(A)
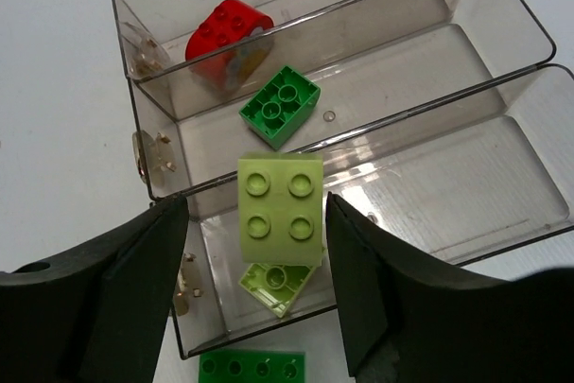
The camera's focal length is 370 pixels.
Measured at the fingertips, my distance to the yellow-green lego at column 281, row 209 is 0.013 m.
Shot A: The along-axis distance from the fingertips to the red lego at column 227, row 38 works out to 0.137 m.
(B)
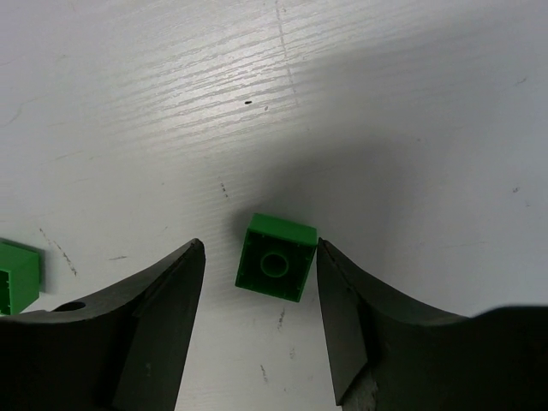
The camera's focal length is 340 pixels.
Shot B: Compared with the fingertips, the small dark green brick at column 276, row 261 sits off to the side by 0.007 m to the right.
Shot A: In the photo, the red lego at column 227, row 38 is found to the left of the gripper.
